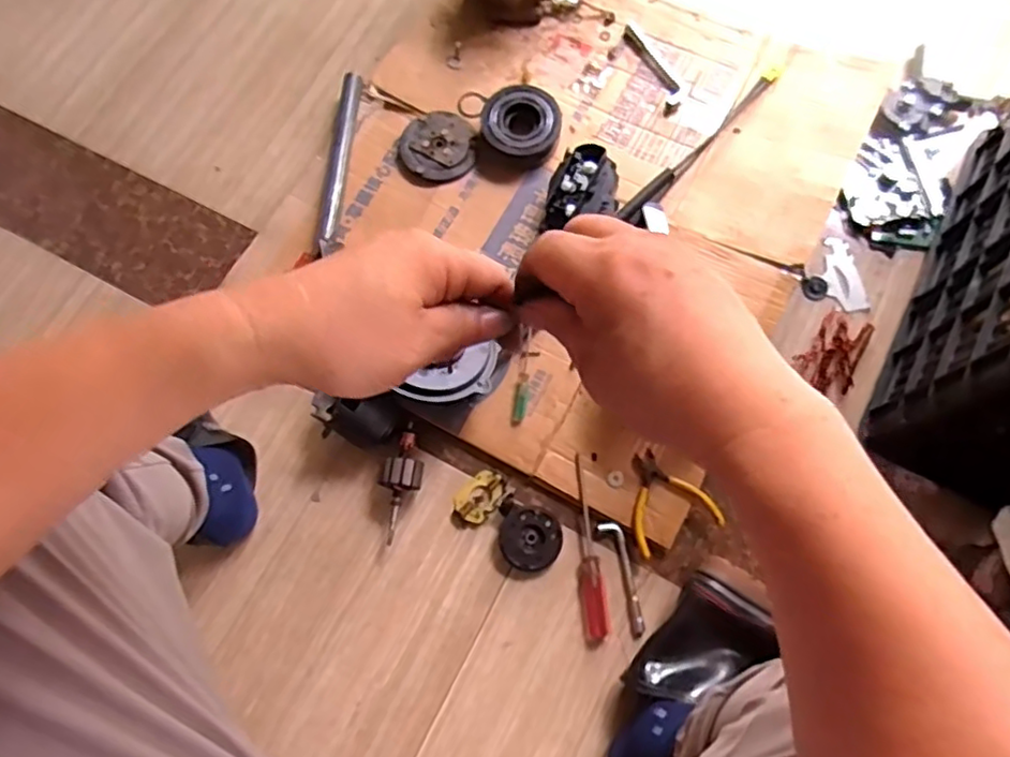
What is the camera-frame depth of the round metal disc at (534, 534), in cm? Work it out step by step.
Edges: (529, 505), (529, 573)
Actual size across the line of sight ~ 7.6 cm
Size in pixels = 573 - 505 = 68 px
Focal length ~ 670 px
Depth = focal length * actual size / size in pixels = 670 * 7.6 / 68 = 74.9 cm
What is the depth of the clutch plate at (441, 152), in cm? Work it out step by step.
Edges: (397, 147), (476, 147)
Actual size across the line of sight ~ 10.3 cm
Size in pixels = 476 - 397 = 79 px
Depth = focal length * actual size / size in pixels = 670 * 10.3 / 79 = 87.4 cm
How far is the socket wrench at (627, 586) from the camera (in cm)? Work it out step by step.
Edges: (605, 521), (644, 632)
Actual size across the line of sight ~ 12.8 cm
Size in pixels = sqrt((644 - 605)**2 + (632 - 521)**2) = 118 px
Depth = focal length * actual size / size in pixels = 670 * 12.8 / 118 = 72.7 cm
